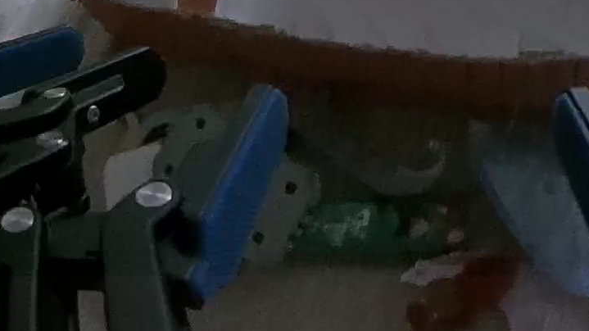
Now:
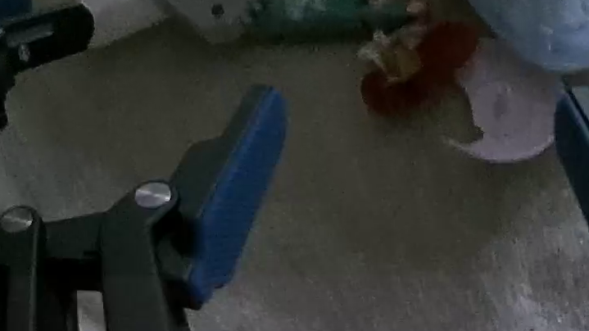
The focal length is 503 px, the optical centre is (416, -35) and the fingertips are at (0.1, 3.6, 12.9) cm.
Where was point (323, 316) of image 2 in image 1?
out of view
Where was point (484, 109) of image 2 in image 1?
[522, 327]
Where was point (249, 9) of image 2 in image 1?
[289, 235]
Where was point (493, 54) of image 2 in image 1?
[531, 280]
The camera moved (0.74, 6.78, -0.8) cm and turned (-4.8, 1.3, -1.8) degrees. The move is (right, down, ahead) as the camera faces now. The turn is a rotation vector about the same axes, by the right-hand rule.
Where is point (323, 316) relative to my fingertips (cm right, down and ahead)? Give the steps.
Same point in image 1: out of view, so can't triangulate
Depth by eye ≈ 12.2 cm
Right of the camera ≈ -2.8 cm
Down from the camera ≈ 10.5 cm
Offset = (right, down, depth) − fingertips = (-2.8, 10.5, 12.2) − (0.1, 3.6, 12.9) = (-2.9, 6.9, -0.7) cm
Between the fingers? no
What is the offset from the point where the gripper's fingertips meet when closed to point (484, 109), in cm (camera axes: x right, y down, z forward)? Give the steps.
Same point in image 1: (522, 327)
Lens distortion: too large to triangulate
Depth by eye ≈ 15.6 cm
Right of the camera ≈ 2.2 cm
Down from the camera ≈ 4.6 cm
Offset = (right, down, depth) − fingertips = (2.2, 4.6, 15.6) − (0.1, 3.6, 12.9) = (2.1, 1.0, 2.7) cm
Between the fingers? no
